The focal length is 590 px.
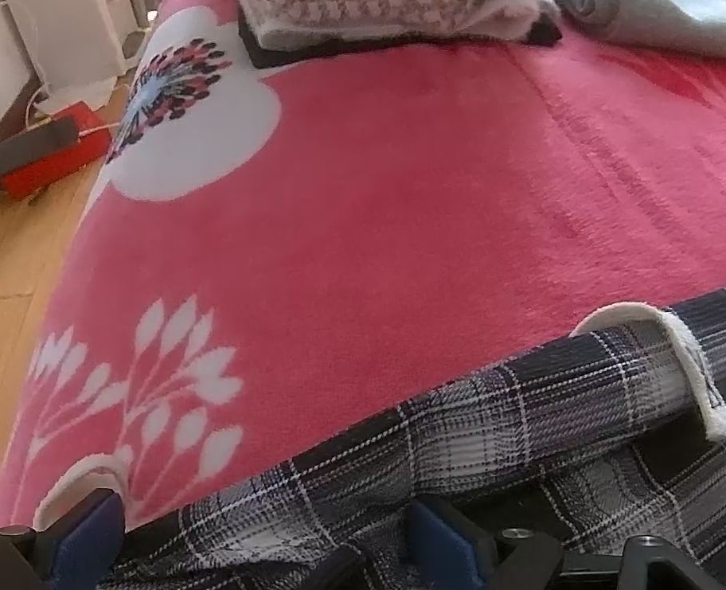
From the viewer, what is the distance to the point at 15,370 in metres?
0.778

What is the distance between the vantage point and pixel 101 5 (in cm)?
121.7

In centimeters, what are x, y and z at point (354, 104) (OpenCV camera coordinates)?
(-0.2, -10.0, 30.1)

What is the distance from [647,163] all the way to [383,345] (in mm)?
172

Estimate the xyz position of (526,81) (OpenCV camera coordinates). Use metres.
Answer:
(0.096, -0.122, 0.316)

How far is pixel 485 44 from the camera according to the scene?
348mm

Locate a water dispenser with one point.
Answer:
(72, 23)

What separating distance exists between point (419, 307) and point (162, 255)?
0.365ft

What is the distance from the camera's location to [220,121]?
0.305m

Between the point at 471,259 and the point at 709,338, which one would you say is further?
the point at 471,259

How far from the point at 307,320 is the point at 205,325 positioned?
38 mm

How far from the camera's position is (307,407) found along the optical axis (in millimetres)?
187

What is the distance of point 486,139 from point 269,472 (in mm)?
196

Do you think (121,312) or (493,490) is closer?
(493,490)

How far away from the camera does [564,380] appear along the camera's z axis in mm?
152

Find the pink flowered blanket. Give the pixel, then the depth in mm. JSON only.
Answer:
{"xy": [422, 198], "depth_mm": 249}

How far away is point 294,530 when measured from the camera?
13.8 cm

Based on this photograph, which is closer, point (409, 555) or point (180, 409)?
point (409, 555)

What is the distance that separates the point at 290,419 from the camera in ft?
0.605

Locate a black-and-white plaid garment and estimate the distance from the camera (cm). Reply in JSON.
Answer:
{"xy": [581, 477], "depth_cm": 15.0}
